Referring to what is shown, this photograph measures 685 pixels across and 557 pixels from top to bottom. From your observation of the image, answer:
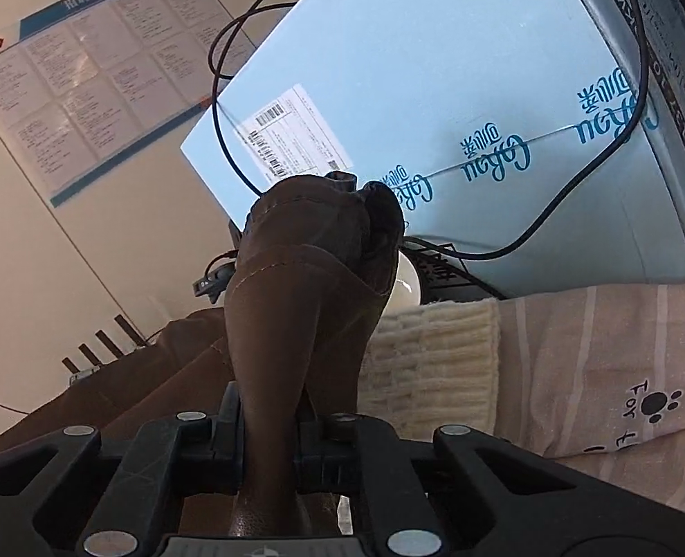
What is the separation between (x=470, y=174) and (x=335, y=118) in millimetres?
108

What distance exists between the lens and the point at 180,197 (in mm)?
1945

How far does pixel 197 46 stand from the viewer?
81.12 inches

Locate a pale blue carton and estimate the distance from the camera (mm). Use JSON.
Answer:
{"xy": [452, 87], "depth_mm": 267}

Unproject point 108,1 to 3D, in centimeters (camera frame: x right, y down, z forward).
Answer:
(-97.4, -121.6, 184.3)

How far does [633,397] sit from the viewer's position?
21.2 cm

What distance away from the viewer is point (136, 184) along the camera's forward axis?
1853 mm

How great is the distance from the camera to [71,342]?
164.5 cm

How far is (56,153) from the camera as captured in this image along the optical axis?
1688 millimetres

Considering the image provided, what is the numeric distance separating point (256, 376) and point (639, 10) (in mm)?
211

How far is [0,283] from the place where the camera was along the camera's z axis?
60.14 inches

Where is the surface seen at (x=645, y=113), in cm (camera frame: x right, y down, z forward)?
(14.0, -7.2, 19.6)

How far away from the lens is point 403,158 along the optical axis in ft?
1.09

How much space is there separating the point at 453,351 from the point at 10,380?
1.74m

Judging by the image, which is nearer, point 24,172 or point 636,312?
point 636,312

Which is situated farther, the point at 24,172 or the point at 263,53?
the point at 24,172

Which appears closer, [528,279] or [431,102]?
[431,102]

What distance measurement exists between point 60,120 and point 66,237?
1.552 feet
